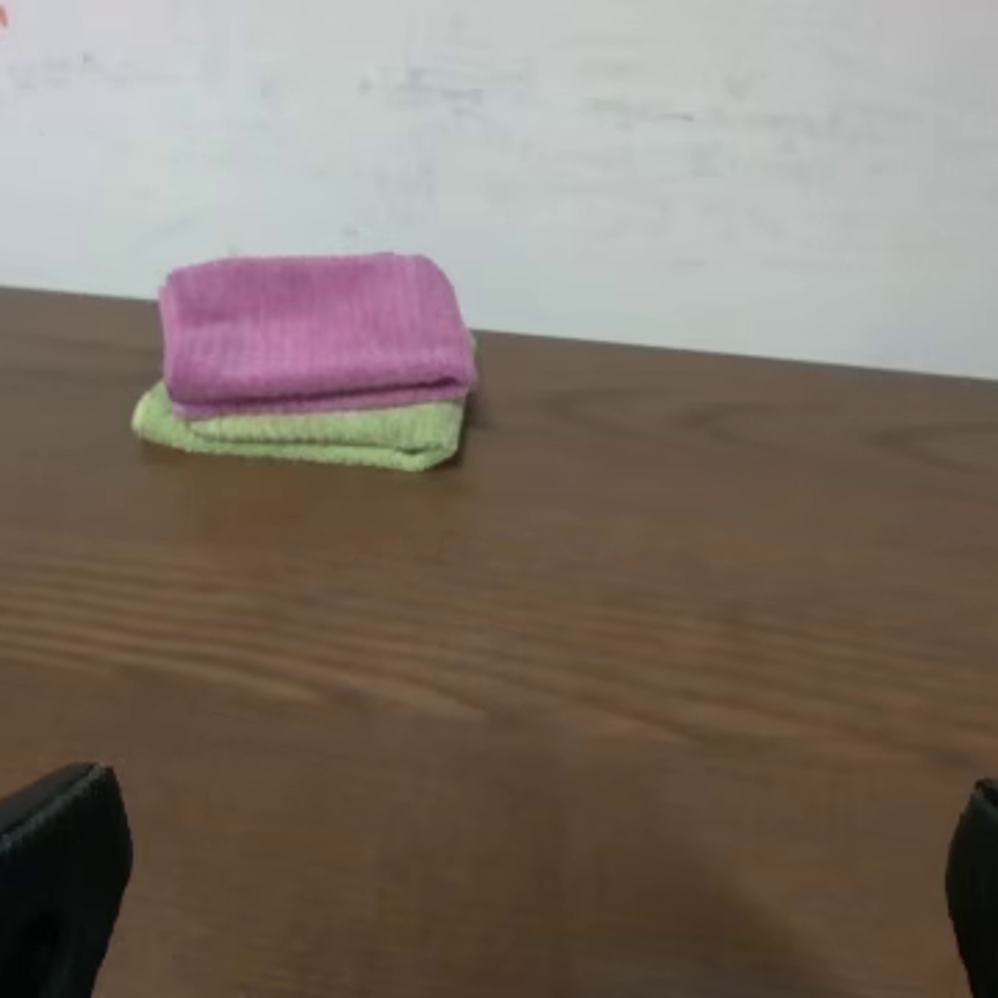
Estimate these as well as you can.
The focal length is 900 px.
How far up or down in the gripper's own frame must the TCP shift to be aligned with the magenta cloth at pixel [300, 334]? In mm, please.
down: 56 millimeters
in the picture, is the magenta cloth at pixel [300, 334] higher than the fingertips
yes
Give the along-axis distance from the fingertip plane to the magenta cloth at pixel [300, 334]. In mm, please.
about 386 millimeters
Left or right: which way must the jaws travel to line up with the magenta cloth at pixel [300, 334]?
left
